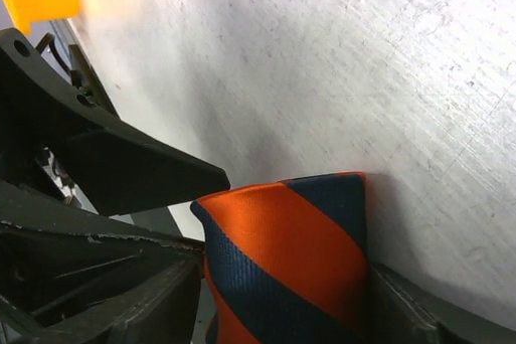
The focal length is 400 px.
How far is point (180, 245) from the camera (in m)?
0.161
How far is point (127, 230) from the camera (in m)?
0.154
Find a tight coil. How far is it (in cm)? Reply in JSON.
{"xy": [287, 268], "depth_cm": 11.9}
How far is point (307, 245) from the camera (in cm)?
11.9
